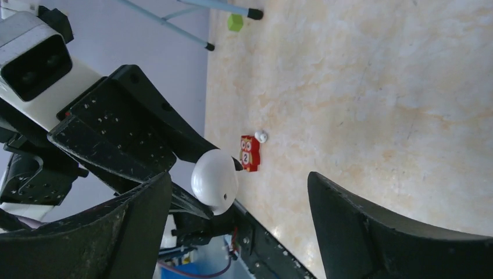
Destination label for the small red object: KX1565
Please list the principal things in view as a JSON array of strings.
["pale tabletop", "black and white robotic device", "dark gripper fingers", "rounded white object", "small red object with white markings", "small white object", "small green object", "blue-grey legs with dark ends"]
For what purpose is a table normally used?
A table is normally used to support objects or work on a flat, raised surface.
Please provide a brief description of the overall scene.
The photo shows a pale, mottled tabletop viewed from a tilted angle, with a black and white robotic device on the left and dark gripper fingers along the bottom edge. A rounded white object appears near the gripper, and a few small items rest on the surface. Part of the surrounding room is visible beyond the table edge.
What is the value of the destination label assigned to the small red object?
The destination label for the small red object is KX1565.
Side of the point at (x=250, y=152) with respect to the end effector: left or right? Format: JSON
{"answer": "right"}
